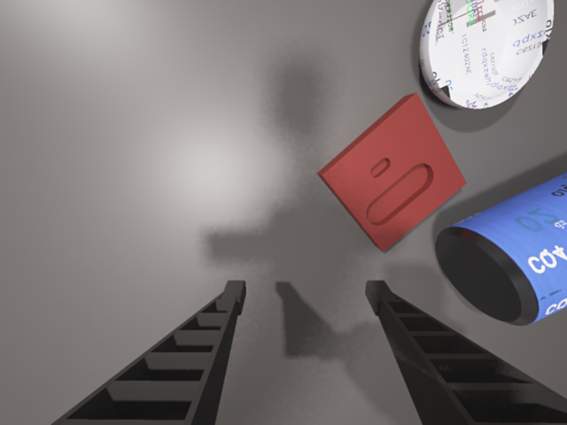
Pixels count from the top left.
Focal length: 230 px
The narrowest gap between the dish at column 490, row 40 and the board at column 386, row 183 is 0.7 cm.
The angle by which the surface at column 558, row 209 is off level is 69°.
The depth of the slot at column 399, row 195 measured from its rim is 0.6 cm.
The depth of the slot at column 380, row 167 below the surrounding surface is 0.4 cm.
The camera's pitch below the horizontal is 72°.
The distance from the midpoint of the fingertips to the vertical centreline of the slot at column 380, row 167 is 7.7 cm.
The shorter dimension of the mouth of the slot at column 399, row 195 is 1.9 cm.
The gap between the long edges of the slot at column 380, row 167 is 0.8 cm.
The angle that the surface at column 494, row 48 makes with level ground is 0°.
